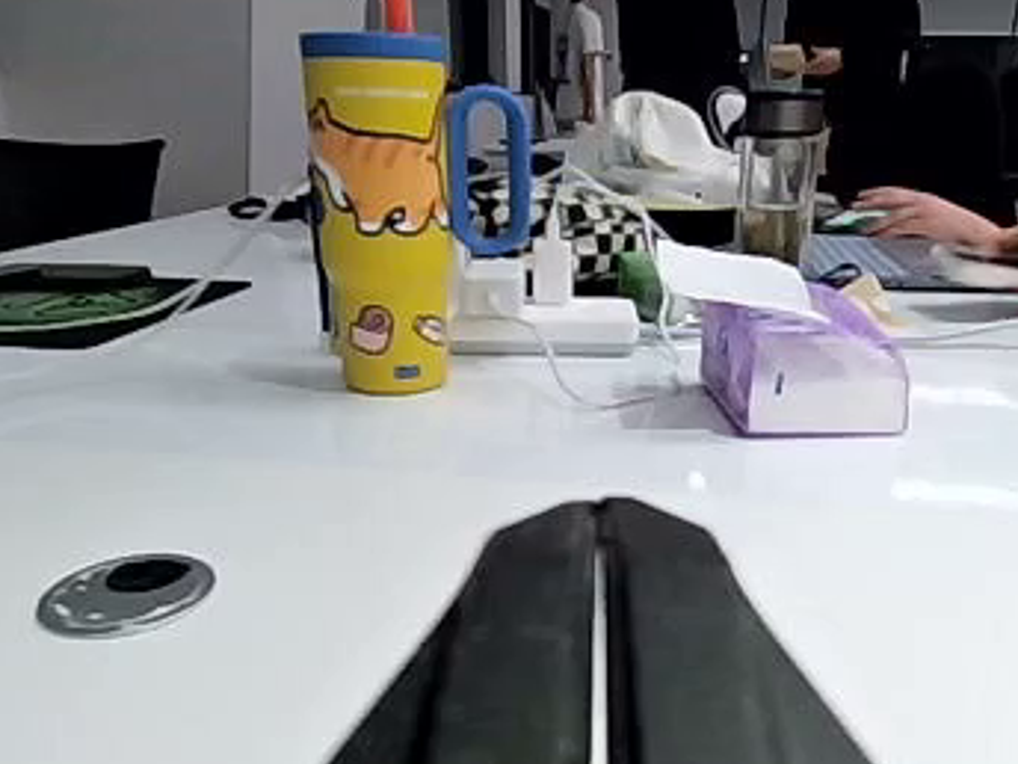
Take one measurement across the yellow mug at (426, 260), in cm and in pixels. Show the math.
Real span ≈ 20.5 cm
Edge pixels: (411, 36), (435, 387)
Span in pixels = sqrt((435 - 411)^2 + (387 - 36)^2) = 352 px
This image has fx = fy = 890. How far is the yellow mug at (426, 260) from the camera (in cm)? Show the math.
Distance from the camera = focal length * real span / span in pixels = 890 * 20.5 / 352 = 51.8 cm
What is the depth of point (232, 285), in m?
0.924
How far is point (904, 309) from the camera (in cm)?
83.5
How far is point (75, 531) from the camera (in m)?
0.380
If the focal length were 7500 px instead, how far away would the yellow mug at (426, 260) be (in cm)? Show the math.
Distance from the camera = focal length * real span / span in pixels = 7500 * 20.5 / 352 = 436.8 cm
